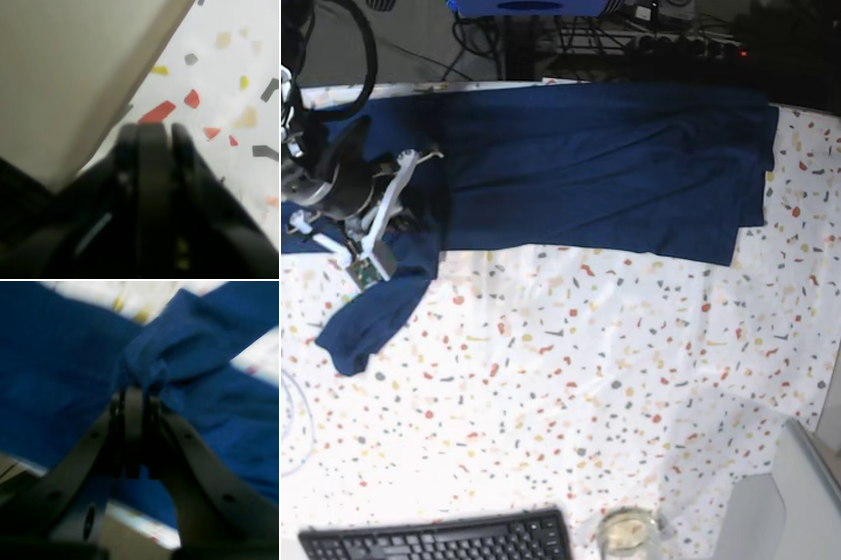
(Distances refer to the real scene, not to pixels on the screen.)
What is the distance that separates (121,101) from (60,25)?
5.7 centimetres

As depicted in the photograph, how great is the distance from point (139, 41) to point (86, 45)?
0.100ft

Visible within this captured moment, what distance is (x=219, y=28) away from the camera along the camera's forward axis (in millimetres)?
222

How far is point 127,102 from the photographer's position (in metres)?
0.221

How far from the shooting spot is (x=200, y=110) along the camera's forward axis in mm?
220

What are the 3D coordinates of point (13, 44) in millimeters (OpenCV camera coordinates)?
(-73, -54, 243)

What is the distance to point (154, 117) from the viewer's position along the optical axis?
0.217 m

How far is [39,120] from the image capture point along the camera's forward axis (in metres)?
0.236

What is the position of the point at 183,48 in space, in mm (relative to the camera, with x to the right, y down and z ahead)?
(23, -47, 219)

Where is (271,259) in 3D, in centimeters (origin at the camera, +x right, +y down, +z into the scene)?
(2.3, 2.1, 7.0)

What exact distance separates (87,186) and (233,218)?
0.114 feet

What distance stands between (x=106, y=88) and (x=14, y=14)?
70mm

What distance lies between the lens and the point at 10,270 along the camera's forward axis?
69mm

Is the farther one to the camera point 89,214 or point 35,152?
point 35,152

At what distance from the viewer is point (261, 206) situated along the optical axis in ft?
0.697

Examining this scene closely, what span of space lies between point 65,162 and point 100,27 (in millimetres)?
79

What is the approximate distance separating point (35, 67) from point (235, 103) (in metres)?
0.115

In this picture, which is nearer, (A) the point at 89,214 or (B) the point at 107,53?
(A) the point at 89,214

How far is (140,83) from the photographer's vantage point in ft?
0.719

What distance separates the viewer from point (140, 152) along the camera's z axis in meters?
0.106
